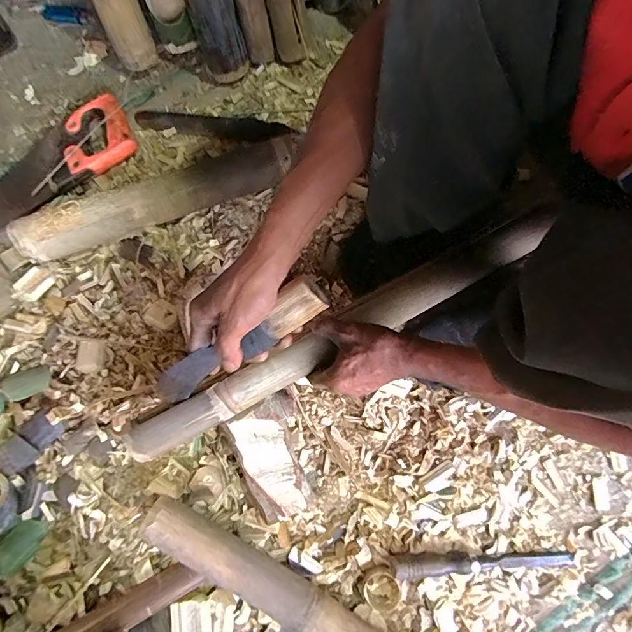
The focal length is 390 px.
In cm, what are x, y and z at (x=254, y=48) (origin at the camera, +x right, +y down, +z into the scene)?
(-9.4, -41.1, 60.2)

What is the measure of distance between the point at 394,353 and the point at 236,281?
18.4 cm

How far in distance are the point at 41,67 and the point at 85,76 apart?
89mm

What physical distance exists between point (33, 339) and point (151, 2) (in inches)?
20.75

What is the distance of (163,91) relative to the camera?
2.133 feet

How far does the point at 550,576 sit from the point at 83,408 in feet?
2.15

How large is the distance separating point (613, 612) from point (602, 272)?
522mm

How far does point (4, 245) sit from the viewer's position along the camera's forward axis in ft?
1.96

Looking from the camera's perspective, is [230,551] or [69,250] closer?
[230,551]

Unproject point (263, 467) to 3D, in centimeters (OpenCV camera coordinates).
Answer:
(-6.5, 18.8, 48.7)

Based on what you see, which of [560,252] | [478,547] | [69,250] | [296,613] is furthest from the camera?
[69,250]

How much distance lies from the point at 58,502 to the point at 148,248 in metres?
0.37

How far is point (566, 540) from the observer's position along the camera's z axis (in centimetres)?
50.5

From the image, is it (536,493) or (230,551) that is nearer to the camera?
(230,551)

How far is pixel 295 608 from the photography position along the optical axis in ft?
1.48

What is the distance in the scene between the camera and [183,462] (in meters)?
0.54

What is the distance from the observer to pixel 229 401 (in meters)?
0.47

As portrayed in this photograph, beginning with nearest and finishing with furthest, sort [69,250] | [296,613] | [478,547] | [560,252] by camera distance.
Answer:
[560,252] → [296,613] → [478,547] → [69,250]

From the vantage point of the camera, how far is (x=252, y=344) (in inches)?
15.53

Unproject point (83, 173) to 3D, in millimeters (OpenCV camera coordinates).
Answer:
(-354, -217, 597)

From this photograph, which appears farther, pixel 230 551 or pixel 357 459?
pixel 357 459

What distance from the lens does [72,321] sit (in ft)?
1.87

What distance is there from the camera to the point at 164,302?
58.0 centimetres
